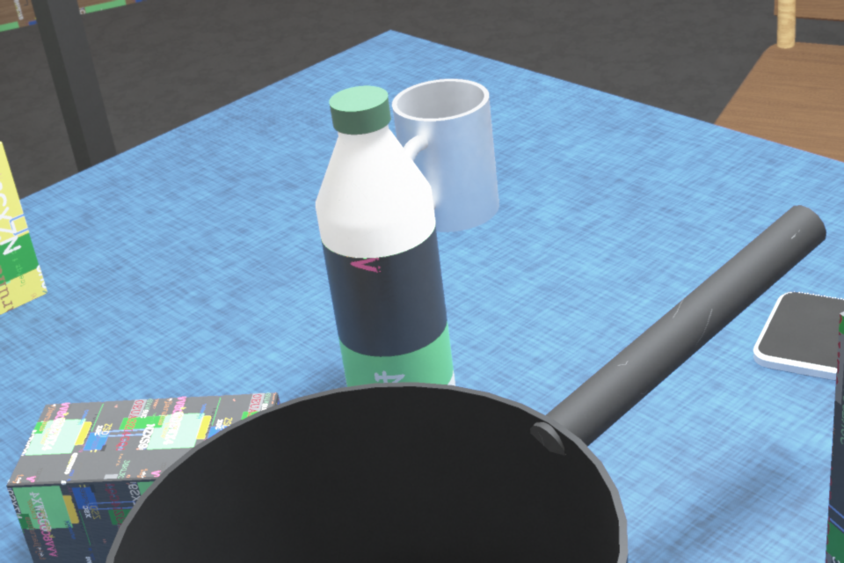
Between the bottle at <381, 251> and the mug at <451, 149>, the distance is 222 millimeters.
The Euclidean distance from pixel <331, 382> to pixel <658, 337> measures 269 millimeters.
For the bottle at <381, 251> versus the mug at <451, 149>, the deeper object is the mug.
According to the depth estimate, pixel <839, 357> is 522 millimeters from the camera.
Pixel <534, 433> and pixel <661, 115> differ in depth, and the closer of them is pixel <534, 433>.
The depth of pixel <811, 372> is 756 millimeters.
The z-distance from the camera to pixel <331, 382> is 806 millimeters.
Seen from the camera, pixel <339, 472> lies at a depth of 623 millimeters.
